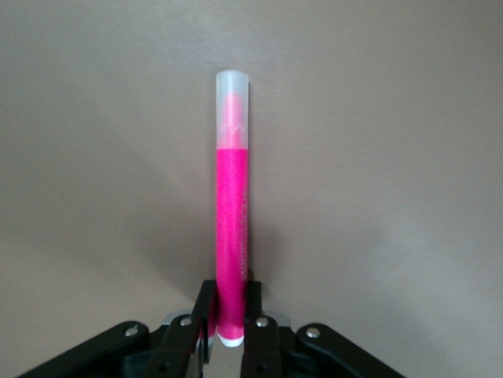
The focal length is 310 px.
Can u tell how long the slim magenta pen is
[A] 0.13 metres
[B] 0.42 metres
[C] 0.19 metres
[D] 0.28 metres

A

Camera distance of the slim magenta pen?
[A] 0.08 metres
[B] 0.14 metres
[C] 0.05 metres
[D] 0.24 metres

B

